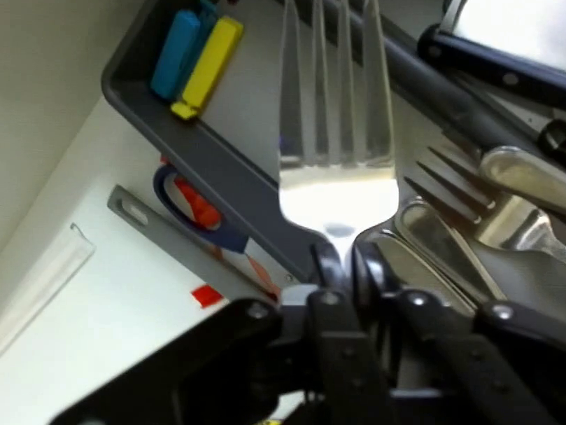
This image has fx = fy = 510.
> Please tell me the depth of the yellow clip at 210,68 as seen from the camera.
about 300 millimeters
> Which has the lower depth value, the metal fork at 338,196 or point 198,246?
the metal fork at 338,196
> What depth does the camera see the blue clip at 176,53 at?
about 292 millimeters
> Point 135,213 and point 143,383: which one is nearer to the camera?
point 143,383
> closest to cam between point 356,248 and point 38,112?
point 356,248
